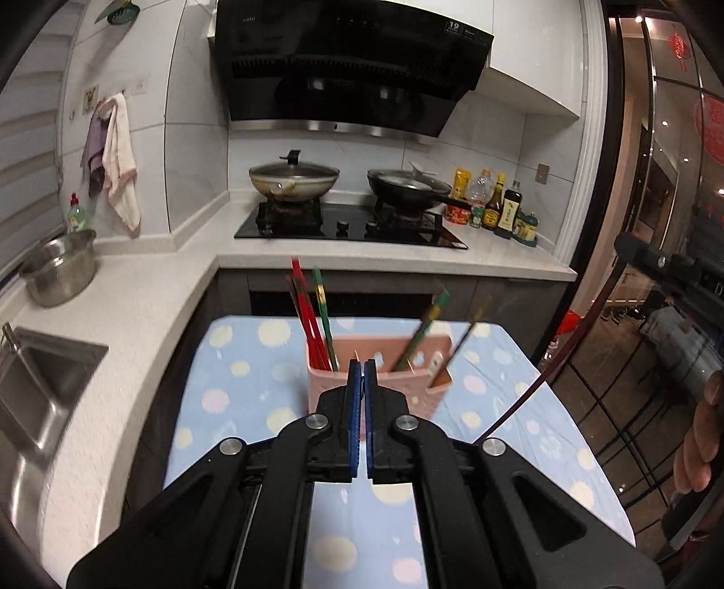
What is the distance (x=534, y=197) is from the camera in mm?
1141

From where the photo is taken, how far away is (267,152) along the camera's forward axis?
105.1 cm

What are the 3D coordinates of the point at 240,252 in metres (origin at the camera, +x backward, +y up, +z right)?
(-0.675, 0.109, -0.320)

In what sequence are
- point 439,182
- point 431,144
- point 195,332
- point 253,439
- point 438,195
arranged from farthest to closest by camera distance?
point 431,144, point 439,182, point 438,195, point 195,332, point 253,439

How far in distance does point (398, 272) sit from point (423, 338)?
471 millimetres

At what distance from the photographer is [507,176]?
126.0cm

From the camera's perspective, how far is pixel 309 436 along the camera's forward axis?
0.071 m

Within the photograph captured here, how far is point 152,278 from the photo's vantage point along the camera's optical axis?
1.697 feet

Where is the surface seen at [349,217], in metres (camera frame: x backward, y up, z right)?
(-1.015, 0.286, -0.051)

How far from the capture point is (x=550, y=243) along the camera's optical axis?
1.052m

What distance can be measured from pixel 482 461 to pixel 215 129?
1.156 metres

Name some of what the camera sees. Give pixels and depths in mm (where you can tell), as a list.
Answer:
- blue dotted tablecloth [240, 385]: 400 mm
- white counter [136, 308]: 420 mm
- wok [407, 186]: 862 mm
- steel bowl [59, 272]
- sink [41, 390]
- pink perforated utensil holder [422, 383]: 306 mm

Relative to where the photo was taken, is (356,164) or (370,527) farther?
(356,164)

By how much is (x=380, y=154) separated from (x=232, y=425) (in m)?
1.172

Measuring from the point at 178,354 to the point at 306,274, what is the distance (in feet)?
1.326

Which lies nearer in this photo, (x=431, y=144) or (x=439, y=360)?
(x=439, y=360)

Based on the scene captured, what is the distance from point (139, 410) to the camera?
0.270 metres

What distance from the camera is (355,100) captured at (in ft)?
2.893
